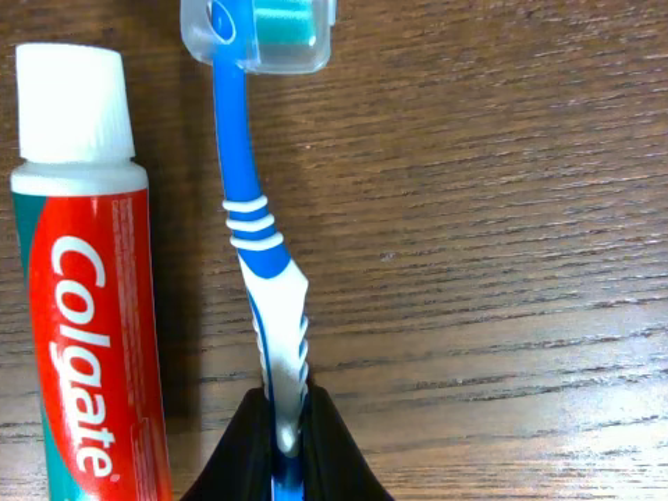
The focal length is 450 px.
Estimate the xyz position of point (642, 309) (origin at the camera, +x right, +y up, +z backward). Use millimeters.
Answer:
(60, -12, -93)

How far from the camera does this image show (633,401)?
0.320 feet

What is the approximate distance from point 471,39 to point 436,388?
0.224 ft

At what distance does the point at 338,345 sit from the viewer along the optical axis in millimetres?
95

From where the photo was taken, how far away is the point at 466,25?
82 mm

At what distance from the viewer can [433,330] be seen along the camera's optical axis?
0.309 ft

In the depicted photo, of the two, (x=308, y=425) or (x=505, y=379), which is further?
(x=505, y=379)

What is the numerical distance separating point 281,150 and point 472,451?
75 mm

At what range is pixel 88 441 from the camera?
0.253ft

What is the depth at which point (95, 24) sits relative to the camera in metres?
0.08

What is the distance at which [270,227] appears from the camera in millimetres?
79

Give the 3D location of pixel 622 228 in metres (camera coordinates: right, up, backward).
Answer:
(0.054, 0.004, -0.090)

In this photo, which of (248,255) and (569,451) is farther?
(569,451)

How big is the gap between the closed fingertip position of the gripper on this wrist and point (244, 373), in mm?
12

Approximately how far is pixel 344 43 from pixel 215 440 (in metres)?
0.09

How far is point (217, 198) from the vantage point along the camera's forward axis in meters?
0.09

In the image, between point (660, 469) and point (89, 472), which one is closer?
point (89, 472)

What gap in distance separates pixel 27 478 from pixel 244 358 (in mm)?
64

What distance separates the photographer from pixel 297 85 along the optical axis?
8.4 cm

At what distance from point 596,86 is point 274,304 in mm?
69

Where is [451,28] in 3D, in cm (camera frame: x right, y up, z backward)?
(2.1, 3.9, -8.2)

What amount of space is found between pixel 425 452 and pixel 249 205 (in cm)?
6.6

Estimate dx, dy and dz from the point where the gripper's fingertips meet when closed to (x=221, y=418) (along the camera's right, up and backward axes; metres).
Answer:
(-0.015, -0.003, -0.004)

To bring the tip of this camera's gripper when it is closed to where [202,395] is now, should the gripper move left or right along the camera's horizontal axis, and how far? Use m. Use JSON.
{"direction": "left", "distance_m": 0.019}
